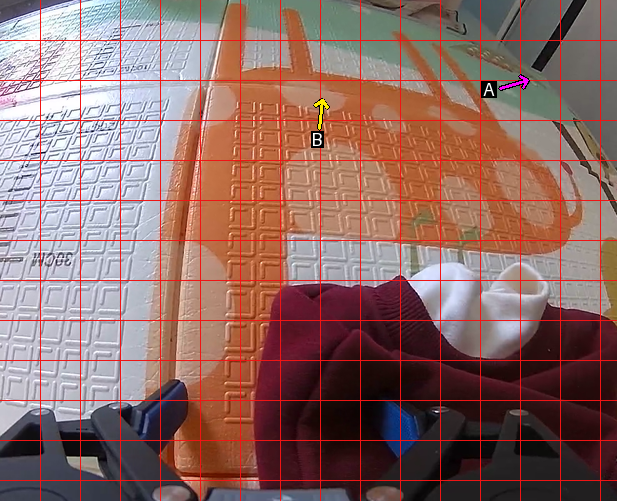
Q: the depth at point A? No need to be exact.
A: 50cm
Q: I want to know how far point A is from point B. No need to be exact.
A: 47cm
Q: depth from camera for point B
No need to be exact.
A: 29cm
